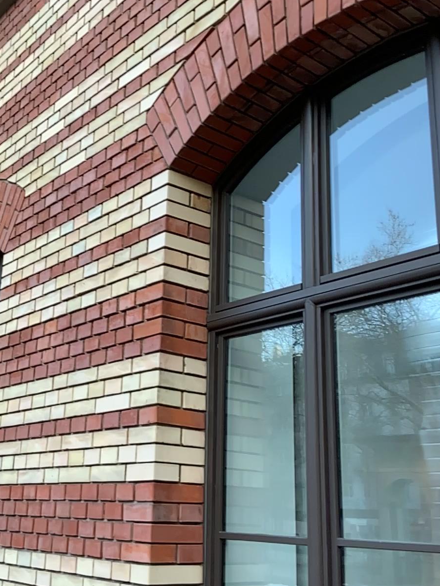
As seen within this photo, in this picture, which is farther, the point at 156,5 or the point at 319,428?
the point at 156,5

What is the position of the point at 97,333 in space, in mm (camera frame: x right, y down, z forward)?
(-539, 178, 3433)

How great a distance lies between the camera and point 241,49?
3011mm

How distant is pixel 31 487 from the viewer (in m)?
3.55

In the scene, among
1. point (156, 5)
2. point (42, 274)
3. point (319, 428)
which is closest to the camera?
point (319, 428)

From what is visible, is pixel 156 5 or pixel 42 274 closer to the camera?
pixel 156 5

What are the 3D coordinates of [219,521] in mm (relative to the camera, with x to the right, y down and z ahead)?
(-4, 893, 3105)

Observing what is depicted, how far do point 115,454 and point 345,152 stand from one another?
1716 mm

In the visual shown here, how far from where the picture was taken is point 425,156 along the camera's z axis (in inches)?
131

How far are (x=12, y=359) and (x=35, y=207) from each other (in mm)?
826

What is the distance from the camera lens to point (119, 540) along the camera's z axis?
3015 millimetres

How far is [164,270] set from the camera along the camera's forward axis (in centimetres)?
321

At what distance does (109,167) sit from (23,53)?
5.49 feet

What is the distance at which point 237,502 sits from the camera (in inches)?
127

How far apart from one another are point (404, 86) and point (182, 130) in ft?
2.94

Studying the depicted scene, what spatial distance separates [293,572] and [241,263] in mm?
1369

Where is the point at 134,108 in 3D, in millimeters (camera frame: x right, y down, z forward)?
(-397, -859, 3590)

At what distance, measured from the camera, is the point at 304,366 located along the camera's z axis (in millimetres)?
2746

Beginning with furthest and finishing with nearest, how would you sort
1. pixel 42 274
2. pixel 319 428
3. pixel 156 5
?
pixel 42 274 → pixel 156 5 → pixel 319 428

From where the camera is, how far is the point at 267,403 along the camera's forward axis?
3.29 meters

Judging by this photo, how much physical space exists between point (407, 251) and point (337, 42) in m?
0.80

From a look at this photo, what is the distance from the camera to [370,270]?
2.61 metres
